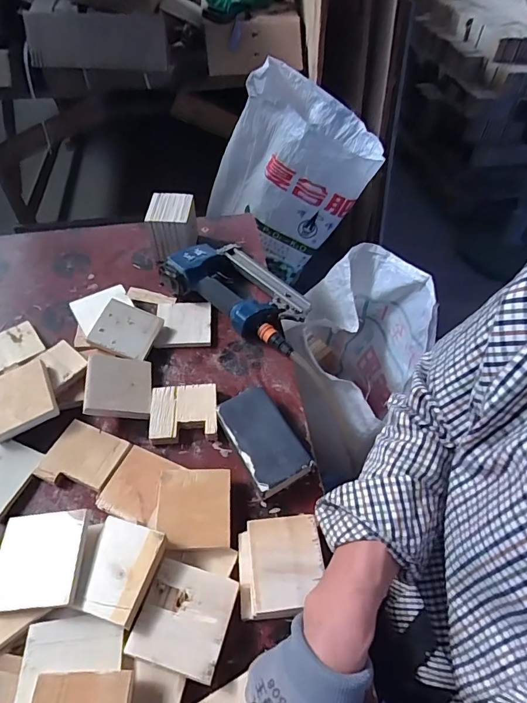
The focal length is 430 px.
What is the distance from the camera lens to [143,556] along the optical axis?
1.467ft

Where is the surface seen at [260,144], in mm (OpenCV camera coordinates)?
(-9, -547, 1138)

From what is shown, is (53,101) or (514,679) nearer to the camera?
(514,679)

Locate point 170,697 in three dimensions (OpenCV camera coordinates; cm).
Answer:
(-8.7, 32.2, 40.1)

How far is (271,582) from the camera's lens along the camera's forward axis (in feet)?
1.410

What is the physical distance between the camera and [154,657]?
0.407m

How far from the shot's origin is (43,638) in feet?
1.353

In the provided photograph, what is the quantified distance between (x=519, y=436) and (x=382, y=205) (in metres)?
1.731

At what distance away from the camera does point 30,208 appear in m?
1.592

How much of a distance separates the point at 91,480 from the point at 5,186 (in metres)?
1.428

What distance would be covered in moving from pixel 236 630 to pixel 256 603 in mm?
52

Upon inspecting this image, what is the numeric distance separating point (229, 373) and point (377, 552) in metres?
0.357

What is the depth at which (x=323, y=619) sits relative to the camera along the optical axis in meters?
0.347

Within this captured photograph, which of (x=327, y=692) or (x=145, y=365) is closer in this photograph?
(x=327, y=692)

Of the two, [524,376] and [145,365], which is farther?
[145,365]

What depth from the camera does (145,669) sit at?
408 mm

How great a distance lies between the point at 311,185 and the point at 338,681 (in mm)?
1071

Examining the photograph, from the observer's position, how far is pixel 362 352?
3.297 ft

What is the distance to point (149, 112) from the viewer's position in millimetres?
1388

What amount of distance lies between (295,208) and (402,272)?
0.461m

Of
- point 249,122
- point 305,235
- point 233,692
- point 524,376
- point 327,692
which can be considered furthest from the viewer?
point 305,235

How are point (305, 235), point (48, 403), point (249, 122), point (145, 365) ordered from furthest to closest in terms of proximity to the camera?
point (305, 235) → point (249, 122) → point (145, 365) → point (48, 403)

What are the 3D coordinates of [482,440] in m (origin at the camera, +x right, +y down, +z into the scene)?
(0.159, 0.065, 0.313)
